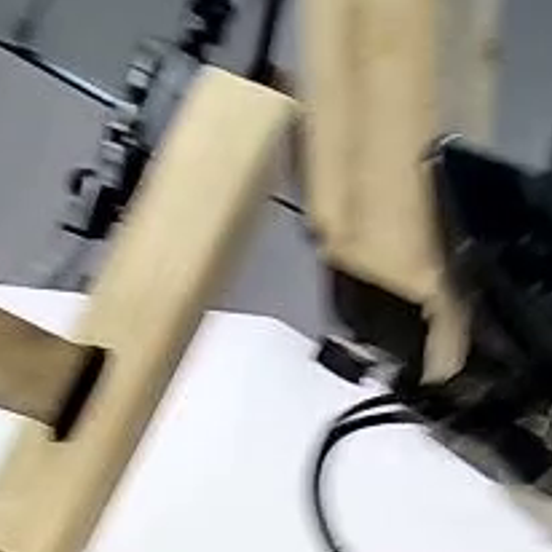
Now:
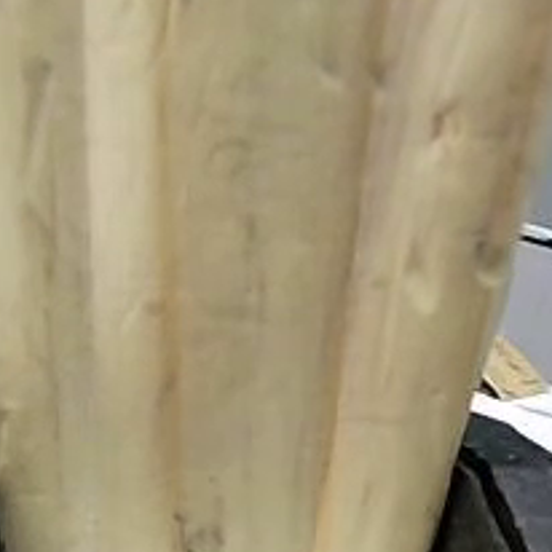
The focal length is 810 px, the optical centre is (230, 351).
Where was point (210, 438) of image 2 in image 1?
moved
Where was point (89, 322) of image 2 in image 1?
moved
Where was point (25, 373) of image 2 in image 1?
moved
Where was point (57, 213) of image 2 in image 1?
moved
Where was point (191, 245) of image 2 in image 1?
moved
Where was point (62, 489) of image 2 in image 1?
moved
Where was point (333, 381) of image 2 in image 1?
moved
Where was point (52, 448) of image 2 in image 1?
moved
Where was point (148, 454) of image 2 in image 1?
moved
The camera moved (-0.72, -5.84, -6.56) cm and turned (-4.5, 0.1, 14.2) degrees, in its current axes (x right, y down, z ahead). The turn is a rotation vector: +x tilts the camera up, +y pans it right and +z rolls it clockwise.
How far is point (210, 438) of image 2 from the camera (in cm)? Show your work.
Match in image 1: it moved, so can't triangulate
Depth ≈ 6.6 cm
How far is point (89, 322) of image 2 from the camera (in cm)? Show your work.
Match in image 1: it moved, so can't triangulate
Depth ≈ 6.2 cm
